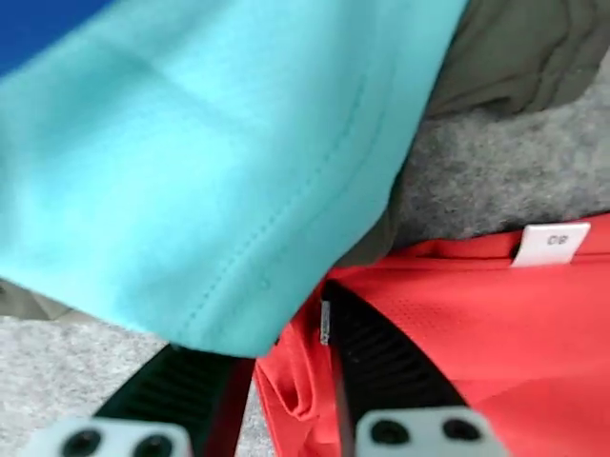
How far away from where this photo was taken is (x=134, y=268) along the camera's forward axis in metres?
0.070

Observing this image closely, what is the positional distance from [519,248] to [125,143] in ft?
0.321

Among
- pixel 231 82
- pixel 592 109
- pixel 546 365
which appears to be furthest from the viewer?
pixel 546 365

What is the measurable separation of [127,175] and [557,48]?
80 millimetres

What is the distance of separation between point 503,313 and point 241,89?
0.327 feet

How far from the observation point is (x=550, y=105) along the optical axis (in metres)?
0.092

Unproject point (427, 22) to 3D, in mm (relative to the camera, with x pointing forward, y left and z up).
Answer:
(66, -20, 30)

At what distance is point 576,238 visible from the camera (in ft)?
0.359

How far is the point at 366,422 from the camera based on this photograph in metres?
0.075

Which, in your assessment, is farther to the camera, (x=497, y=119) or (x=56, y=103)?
(x=497, y=119)

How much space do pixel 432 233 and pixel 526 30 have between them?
53mm

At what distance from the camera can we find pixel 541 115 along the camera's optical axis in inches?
3.89

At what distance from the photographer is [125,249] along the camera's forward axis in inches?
2.69

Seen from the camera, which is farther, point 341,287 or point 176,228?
point 341,287

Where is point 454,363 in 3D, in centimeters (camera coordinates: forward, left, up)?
(12.8, -4.7, -4.1)

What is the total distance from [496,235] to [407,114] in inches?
2.32

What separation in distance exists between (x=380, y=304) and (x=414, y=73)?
0.072 m

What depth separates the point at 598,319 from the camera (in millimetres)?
118

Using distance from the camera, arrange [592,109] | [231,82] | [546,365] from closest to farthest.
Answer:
[231,82] < [592,109] < [546,365]

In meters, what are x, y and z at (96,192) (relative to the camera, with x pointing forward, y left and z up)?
(0.066, 0.030, 0.005)

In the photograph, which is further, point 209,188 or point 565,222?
point 565,222

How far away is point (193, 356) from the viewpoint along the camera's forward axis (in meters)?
0.095

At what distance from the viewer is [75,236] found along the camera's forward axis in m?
0.068
